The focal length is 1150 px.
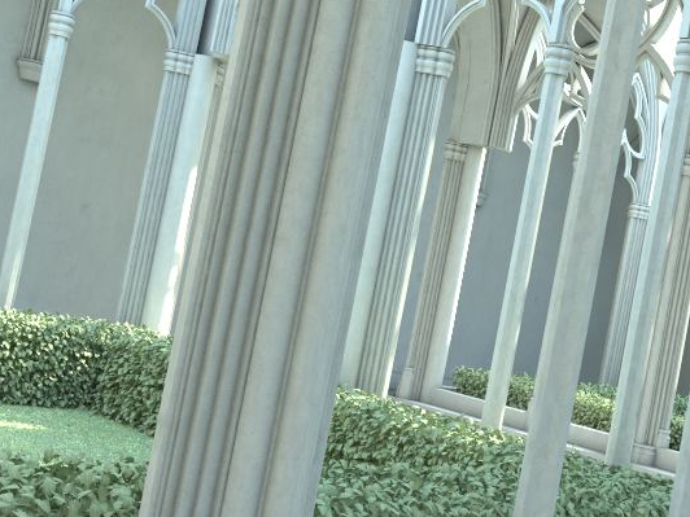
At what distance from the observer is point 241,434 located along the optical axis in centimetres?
386

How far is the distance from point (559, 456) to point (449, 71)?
5.90m

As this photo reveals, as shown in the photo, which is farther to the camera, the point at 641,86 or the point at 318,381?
the point at 641,86

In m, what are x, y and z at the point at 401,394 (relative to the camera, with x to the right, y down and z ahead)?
(0.80, 1.92, 16.23)

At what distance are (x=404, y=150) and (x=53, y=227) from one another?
8313 millimetres

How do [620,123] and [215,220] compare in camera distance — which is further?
[620,123]

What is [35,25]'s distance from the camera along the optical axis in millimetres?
16642

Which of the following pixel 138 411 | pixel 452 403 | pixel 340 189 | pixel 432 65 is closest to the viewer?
pixel 340 189

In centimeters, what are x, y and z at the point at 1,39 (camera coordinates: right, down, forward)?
(-470, -303, 1643)

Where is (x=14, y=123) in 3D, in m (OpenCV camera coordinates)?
(-4.60, -1.89, 16.68)

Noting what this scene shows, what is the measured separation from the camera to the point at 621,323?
19.3m

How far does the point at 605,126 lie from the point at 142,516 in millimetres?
2659

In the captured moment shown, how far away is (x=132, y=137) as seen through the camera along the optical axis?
1786cm

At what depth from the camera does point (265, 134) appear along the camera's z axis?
3.90m

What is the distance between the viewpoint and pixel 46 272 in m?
17.2

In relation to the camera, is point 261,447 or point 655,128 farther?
point 655,128

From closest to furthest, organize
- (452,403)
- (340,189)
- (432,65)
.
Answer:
(340,189) → (432,65) → (452,403)

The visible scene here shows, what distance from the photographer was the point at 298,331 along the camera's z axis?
388 cm

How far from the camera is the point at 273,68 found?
3.89 m

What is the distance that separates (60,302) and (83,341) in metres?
5.80

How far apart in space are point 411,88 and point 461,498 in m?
5.42

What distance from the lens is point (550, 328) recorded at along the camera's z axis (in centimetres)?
513

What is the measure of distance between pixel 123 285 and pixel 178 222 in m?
0.94
